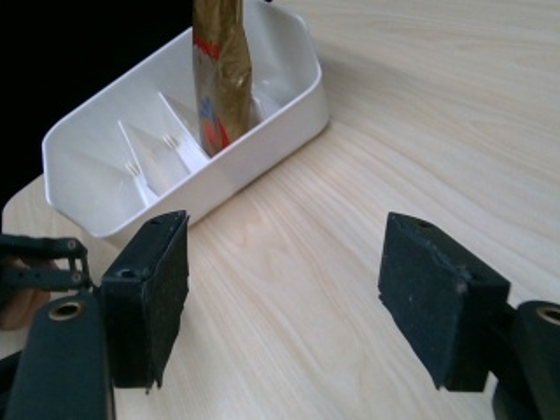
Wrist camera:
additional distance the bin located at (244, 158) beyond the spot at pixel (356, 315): 7 cm
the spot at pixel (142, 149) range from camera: 38 cm
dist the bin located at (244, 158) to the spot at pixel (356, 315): 15 cm
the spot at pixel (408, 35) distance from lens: 38 cm
